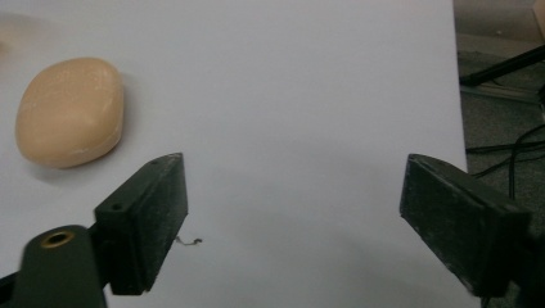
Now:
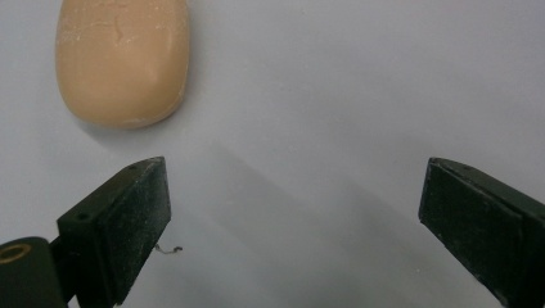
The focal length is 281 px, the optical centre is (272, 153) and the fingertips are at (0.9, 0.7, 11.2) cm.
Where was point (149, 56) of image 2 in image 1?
[89, 105]
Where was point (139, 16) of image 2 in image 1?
[82, 84]
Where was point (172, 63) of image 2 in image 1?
[108, 108]
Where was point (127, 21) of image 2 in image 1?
[73, 88]
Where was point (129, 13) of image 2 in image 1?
[74, 84]
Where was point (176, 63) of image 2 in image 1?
[111, 108]
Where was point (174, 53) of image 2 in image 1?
[109, 102]
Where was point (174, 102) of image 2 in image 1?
[112, 134]
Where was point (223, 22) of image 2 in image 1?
[152, 89]
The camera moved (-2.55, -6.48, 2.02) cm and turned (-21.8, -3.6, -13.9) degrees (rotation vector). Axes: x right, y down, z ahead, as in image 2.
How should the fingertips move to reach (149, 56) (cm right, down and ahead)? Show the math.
Match in image 1: (89, 105)
Lens distortion: small
Without the rotation = (89, 105) rotated by (21.8, 3.6, 13.9) degrees = (115, -64)
Disparity in y = -64 - 56 = -120 px
Pixels from centre = -64 - 153 = -217 px
Depth = (focal length * move down - pixels from centre * move ahead) / disparity = (281 * (-6.48) - (-217) * 2.02) / (-120) = (-1820.88 - (-438.34)) / (-120) = -1382.54 / (-120) = 11.5 cm
Right of the camera = (x - centre x) * depth / focal length = (149 - 272) * 11.5 / 281 = -5.0 cm
Down from the camera = (y - centre y) * depth / focal length = (56 - 153) * 11.5 / 281 = -4.0 cm
Offset = (right, down, depth) - fingertips = (-5.0, -4.0, 11.5) - (0.9, 0.7, 11.2) = (-5.9, -4.7, 0.3) cm
Between the fingers? no
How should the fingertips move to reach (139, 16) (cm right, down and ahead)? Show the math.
Match in image 1: (82, 84)
Lens distortion: small
Without the rotation = (82, 84) rotated by (21.8, 3.6, 13.9) degrees = (108, -95)
Disparity in y = -95 - 16 = -111 px
Pixels from centre = -95 - 153 = -248 px
Depth = (focal length * move down - pixels from centre * move ahead) / disparity = (281 * (-6.48) - (-248) * 2.02) / (-111) = (-1820.88 - (-500.96)) / (-111) = -1319.92 / (-111) = 11.9 cm
Right of the camera = (x - centre x) * depth / focal length = (139 - 272) * 11.9 / 281 = -5.6 cm
Down from the camera = (y - centre y) * depth / focal length = (16 - 153) * 11.9 / 281 = -5.8 cm
Offset = (right, down, depth) - fingertips = (-5.6, -5.8, 11.9) - (0.9, 0.7, 11.2) = (-6.5, -6.5, 0.7) cm
Between the fingers? no
